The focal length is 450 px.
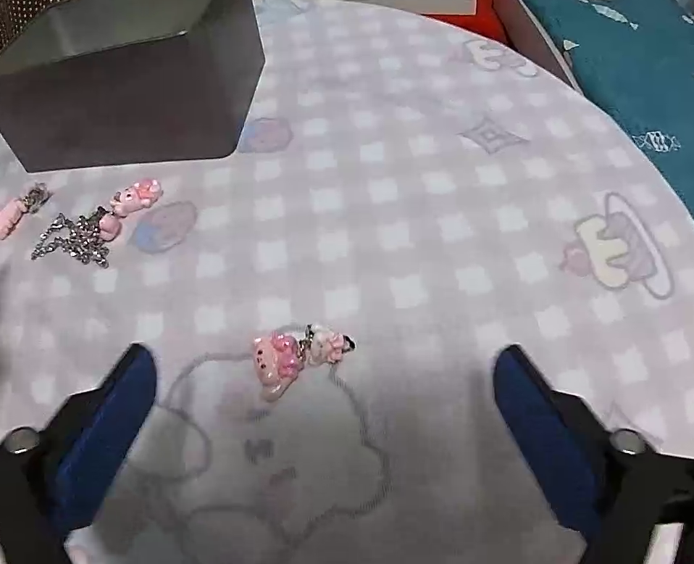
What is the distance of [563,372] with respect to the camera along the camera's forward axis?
0.456 feet

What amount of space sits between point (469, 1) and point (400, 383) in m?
1.071

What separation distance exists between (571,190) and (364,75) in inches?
5.09

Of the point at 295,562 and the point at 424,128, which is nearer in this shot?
the point at 295,562

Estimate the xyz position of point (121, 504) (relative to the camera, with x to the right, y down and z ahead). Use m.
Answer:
(-0.074, 0.078, 0.124)

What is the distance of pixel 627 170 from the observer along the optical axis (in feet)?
0.599

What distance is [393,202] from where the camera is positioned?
18.2 cm

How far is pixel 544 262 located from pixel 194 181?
15.7 centimetres

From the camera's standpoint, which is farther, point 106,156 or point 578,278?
point 106,156

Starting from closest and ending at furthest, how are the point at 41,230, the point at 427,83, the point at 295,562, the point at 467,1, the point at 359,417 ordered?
the point at 295,562 → the point at 359,417 → the point at 41,230 → the point at 427,83 → the point at 467,1

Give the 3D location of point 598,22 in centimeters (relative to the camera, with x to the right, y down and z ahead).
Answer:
(58.1, -55.8, 76.8)

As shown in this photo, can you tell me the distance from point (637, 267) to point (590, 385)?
0.190 ft

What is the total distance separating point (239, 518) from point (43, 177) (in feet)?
0.701

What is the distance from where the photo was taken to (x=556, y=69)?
29.73 inches

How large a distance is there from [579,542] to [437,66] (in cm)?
24.0

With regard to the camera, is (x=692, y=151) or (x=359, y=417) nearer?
(x=359, y=417)

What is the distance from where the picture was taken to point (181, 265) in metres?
0.173

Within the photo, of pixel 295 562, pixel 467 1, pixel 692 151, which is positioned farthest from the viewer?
pixel 467 1

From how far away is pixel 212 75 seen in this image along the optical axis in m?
0.170

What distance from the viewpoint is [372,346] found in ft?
0.494

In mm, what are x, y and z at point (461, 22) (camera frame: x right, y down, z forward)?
(288, -616, 925)

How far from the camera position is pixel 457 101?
0.703ft

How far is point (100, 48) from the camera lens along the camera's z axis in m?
0.147
